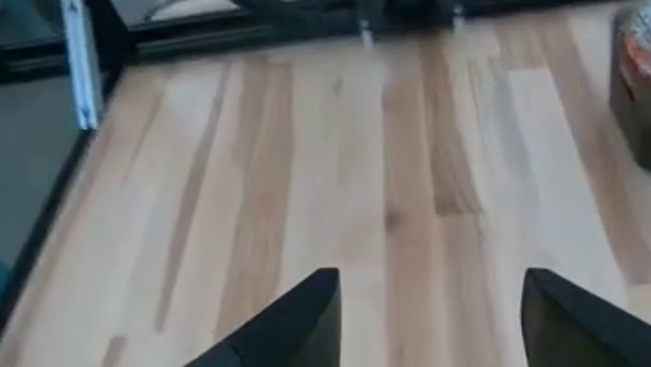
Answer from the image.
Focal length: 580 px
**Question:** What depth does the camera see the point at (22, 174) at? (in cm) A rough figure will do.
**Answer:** 76 centimeters

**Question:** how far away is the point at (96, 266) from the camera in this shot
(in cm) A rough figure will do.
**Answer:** 52 centimeters

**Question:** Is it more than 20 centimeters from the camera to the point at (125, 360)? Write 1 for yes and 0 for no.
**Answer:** 1

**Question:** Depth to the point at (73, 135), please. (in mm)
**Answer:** 776 millimeters

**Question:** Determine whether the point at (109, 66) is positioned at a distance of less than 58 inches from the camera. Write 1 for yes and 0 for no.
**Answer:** 1

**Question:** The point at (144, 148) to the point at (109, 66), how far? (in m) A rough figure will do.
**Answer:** 0.16 meters

